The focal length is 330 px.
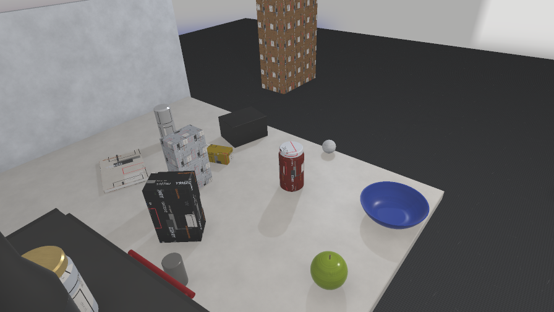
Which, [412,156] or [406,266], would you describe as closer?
[406,266]

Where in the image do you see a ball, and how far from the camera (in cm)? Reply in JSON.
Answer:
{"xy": [329, 146], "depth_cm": 100.3}

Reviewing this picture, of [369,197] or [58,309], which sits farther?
[369,197]

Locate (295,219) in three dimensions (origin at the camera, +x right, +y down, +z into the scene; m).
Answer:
(0.046, 0.154, 0.794)

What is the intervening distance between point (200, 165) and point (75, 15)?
2.134 ft

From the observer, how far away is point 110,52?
114.6cm

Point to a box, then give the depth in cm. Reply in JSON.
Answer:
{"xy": [188, 153], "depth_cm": 83.3}

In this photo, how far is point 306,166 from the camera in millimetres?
975

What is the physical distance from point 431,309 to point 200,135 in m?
1.183

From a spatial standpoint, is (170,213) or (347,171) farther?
(347,171)

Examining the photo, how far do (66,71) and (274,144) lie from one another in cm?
71.5

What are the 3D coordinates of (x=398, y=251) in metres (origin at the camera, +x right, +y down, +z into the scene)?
(0.262, 0.204, 0.703)

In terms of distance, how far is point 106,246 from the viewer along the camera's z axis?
0.529 m

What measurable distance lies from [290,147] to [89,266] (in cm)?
50.0

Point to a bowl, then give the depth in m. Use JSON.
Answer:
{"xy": [394, 205], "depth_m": 0.816}

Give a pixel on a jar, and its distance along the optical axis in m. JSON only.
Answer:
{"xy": [291, 166], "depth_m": 0.828}

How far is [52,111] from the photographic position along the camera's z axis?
3.503ft

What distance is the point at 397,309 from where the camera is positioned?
1.345m

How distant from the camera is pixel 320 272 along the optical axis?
23.71 inches

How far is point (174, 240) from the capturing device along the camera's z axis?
0.744 metres

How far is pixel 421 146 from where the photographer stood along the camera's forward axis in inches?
92.93
